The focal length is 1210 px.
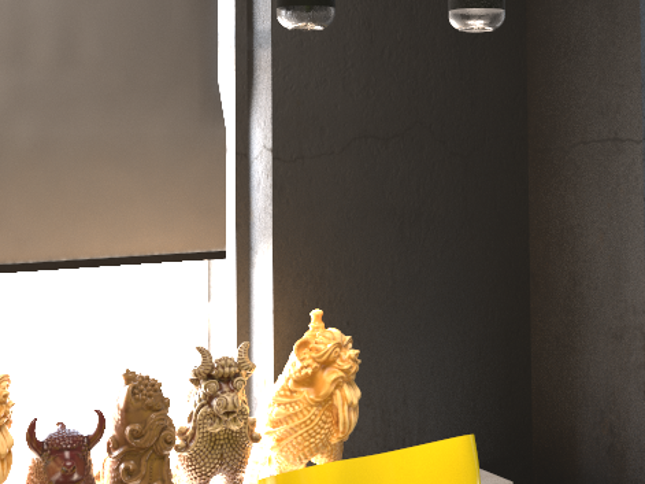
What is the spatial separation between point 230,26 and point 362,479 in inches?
73.2

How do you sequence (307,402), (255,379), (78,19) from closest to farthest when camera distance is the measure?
(307,402), (78,19), (255,379)

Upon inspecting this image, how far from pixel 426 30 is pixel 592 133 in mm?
736

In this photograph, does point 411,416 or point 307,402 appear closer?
point 307,402

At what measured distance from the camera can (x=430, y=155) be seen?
4.57 meters

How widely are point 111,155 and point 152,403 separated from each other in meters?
0.98

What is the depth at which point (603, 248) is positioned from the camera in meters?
4.39

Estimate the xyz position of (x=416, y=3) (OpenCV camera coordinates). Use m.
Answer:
(0.35, -0.90, 4.50)

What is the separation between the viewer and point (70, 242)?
4218mm

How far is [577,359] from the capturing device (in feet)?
15.0

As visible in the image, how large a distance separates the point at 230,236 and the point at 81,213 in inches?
22.3

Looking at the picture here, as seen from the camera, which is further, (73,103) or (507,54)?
(507,54)

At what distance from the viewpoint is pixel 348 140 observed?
4.41 metres

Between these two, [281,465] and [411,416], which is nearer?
[281,465]

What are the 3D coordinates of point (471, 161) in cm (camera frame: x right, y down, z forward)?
(58, -31, 465)

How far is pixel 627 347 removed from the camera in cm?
430

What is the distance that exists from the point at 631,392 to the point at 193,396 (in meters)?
1.55

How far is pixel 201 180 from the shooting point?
4.40 m

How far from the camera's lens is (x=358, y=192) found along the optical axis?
4439 mm

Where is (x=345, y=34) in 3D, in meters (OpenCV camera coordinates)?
(0.08, -0.75, 4.37)

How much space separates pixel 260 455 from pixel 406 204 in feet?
3.40

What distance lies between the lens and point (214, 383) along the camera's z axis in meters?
3.78

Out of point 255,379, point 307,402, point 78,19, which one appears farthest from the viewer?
point 255,379
